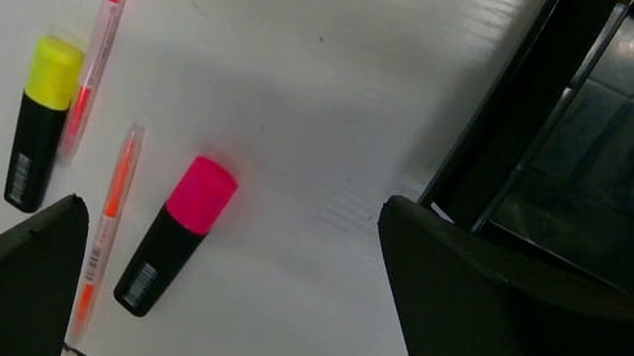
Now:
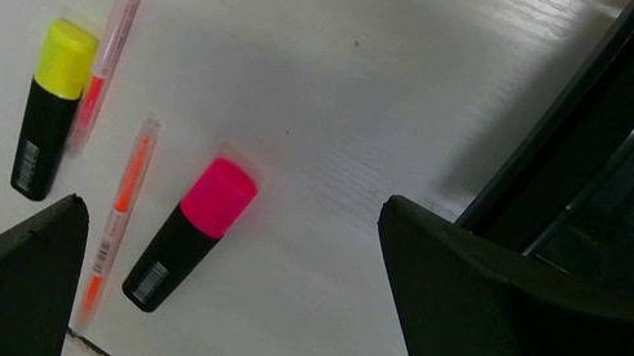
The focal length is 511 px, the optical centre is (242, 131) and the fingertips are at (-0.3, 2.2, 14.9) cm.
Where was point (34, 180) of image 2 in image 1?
[26, 192]
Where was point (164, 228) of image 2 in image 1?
[152, 229]
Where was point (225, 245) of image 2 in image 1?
[212, 243]
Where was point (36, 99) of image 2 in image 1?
[27, 111]
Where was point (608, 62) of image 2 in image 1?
[538, 32]
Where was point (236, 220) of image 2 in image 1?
[220, 215]
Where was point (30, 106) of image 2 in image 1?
[21, 120]
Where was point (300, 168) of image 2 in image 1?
[277, 161]
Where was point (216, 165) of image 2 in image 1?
[199, 163]
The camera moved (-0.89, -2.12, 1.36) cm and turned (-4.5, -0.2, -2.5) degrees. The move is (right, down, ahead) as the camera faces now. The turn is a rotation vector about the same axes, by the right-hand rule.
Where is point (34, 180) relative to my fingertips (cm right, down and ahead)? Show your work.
In image 1: (26, 192)
Lens distortion: small
With the camera's turn undone = (26, 192) rotated by (4.5, 0.2, 2.5) degrees = (28, 142)
Shift in y = 142 - 180 = -38 px
Pixels from centre = 142 - 131 = 11 px
Depth = (focal length * move down - pixels from centre * move ahead) / shift = (511 * (-2.12) - 11 * 1.36) / (-38) = (-1083.32 - 14.96) / (-38) = -1098.28 / (-38) = 28.9 cm
Right of the camera = (x - centre x) * depth / focal length = (34 - 242) * 28.9 / 511 = -11.8 cm
Down from the camera = (y - centre y) * depth / focal length = (180 - 131) * 28.9 / 511 = 2.8 cm
From the fingertips = (right, down, depth) - fingertips = (-11.8, 2.8, 28.9) - (-0.3, 2.2, 14.9) = (-11.5, 0.6, 14.0) cm
Between the fingers? no
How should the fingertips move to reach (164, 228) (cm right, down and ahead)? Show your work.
In image 1: (152, 229)
Lens distortion: small
With the camera's turn undone = (152, 229) rotated by (4.5, 0.2, 2.5) degrees = (152, 184)
Shift in y = 184 - 228 = -44 px
Pixels from centre = 184 - 131 = 53 px
Depth = (focal length * move down - pixels from centre * move ahead) / shift = (511 * (-2.12) - 53 * 1.36) / (-44) = (-1083.32 - 72.08) / (-44) = -1155.4 / (-44) = 26.3 cm
Right of the camera = (x - centre x) * depth / focal length = (164 - 242) * 26.3 / 511 = -4.0 cm
Down from the camera = (y - centre y) * depth / focal length = (228 - 131) * 26.3 / 511 = 5.0 cm
From the fingertips = (right, down, depth) - fingertips = (-4.0, 5.0, 26.3) - (-0.3, 2.2, 14.9) = (-3.7, 2.8, 11.4) cm
Between the fingers? no
